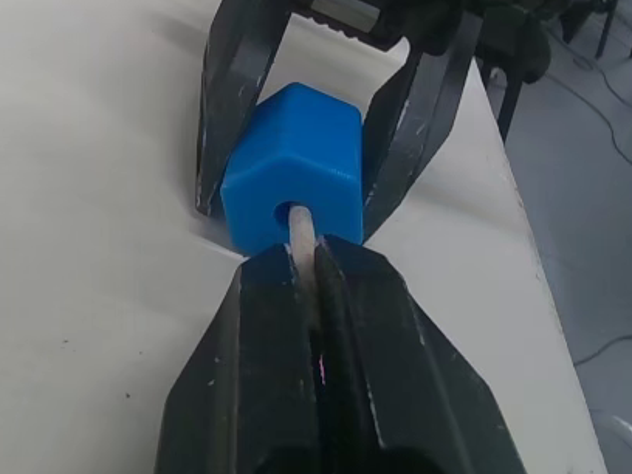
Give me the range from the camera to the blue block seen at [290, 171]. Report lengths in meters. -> Somewhere near 0.123 m.
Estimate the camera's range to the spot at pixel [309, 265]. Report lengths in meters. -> Its depth is about 0.100 m.
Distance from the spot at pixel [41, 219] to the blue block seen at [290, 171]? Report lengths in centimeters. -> I get 5.3 cm.
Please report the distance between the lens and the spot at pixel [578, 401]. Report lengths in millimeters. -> It's about 160 mm away.
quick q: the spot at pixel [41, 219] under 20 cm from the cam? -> yes
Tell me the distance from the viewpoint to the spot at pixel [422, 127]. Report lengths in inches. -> Its depth is about 5.6 in.
